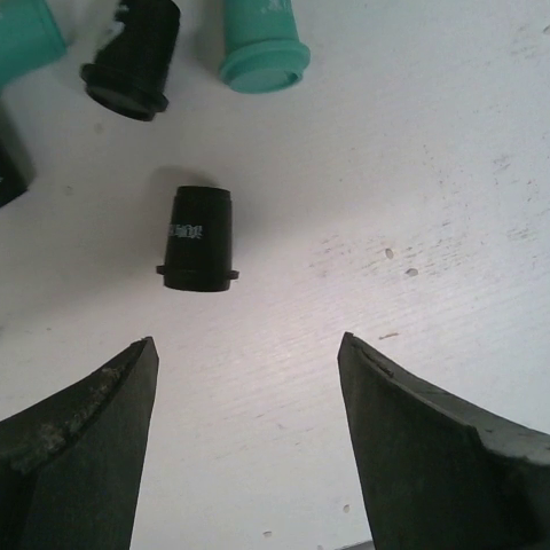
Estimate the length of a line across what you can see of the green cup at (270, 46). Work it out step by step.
Real size: about 3.0 cm
Edge pixels: (226, 46), (306, 46)
Size in pixels = 306 - 226 = 80 px
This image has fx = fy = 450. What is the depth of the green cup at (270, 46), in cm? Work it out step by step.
Depth = focal length * real size / size in pixels = 450 * 3.0 / 80 = 16.9 cm
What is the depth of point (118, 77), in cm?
16.9
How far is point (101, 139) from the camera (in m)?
0.205
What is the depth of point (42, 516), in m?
0.065
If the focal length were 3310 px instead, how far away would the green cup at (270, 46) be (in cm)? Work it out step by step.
Depth = focal length * real size / size in pixels = 3310 * 3.0 / 80 = 124.1 cm
